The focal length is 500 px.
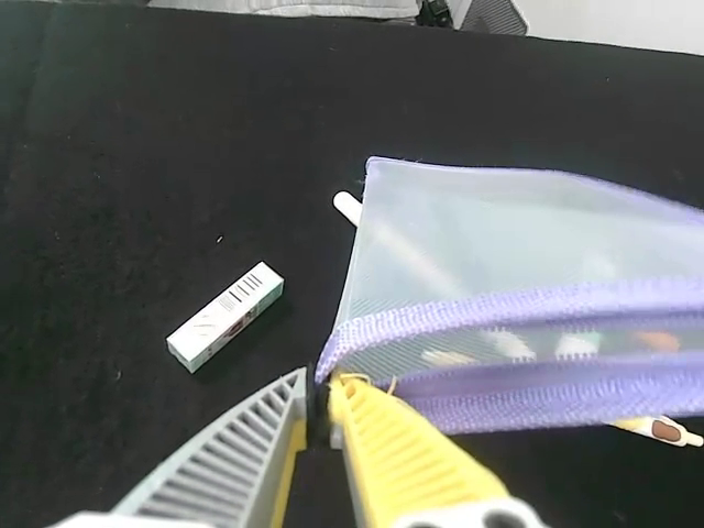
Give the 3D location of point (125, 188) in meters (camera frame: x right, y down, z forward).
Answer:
(-0.115, -0.039, 0.268)

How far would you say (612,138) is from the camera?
36.2 cm

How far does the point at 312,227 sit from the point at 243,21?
171 millimetres

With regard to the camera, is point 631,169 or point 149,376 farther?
point 631,169

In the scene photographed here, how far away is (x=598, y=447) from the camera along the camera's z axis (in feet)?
0.813

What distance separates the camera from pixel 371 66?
35.1cm

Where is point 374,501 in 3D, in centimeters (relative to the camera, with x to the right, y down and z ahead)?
(0.6, 4.1, 8.7)

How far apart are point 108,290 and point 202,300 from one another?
0.144 feet

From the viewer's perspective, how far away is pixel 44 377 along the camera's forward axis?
216 mm

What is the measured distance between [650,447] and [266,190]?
0.793ft

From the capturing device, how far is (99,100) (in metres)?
0.292

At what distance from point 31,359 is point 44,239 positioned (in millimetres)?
61

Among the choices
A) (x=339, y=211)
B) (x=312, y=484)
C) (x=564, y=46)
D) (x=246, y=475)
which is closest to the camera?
(x=246, y=475)

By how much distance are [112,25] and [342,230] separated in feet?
0.668

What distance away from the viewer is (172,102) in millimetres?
301

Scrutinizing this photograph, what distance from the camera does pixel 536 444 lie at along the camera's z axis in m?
0.243

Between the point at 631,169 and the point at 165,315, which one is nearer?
the point at 165,315

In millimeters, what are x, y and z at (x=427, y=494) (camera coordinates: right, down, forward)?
(15, 40, 85)

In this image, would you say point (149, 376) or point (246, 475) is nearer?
point (246, 475)

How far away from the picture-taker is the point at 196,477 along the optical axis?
0.291 ft

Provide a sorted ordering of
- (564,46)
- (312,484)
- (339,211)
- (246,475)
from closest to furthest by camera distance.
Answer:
(246,475)
(312,484)
(339,211)
(564,46)

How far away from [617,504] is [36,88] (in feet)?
1.237

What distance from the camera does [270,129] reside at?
306 millimetres
